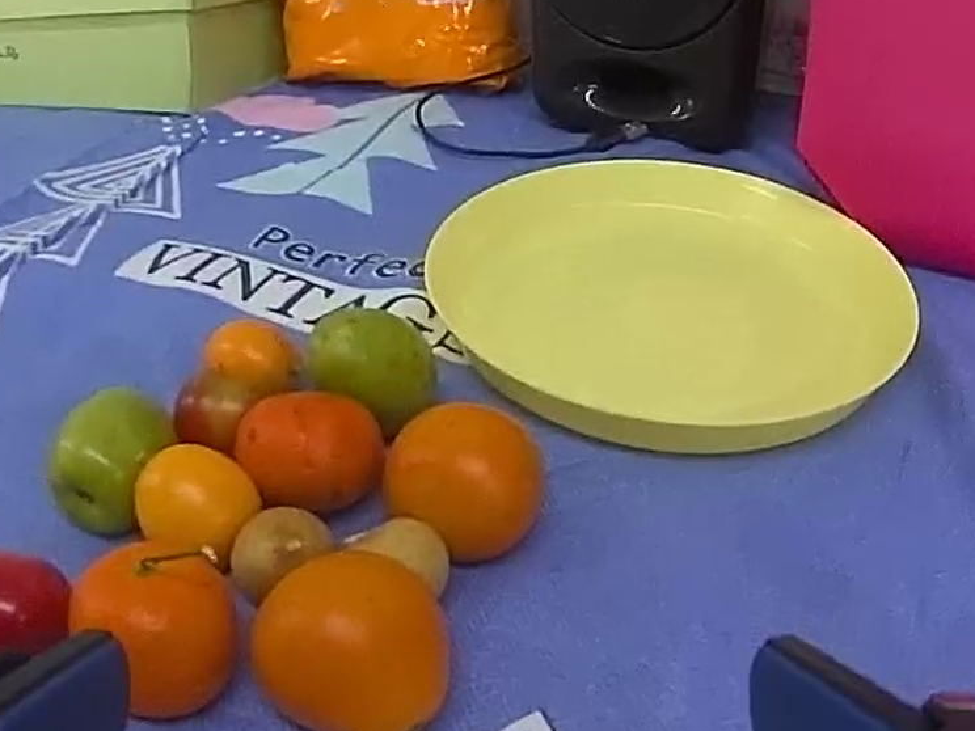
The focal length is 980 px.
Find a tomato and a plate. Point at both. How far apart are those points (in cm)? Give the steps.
Tomato: at (9, 599), depth ≈ 21.6 cm
Plate: at (671, 301), depth ≈ 36.7 cm
Gap across the image ≈ 21.2 cm
Depth gap = 36.7 − 21.6 = 15.1 cm
Straight-line distance = √(gap across the image² + depth gap²) = √(21.2² + 15.1²) = 26.0 cm
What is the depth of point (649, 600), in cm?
24.1
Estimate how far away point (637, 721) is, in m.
0.205
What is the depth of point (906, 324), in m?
0.324
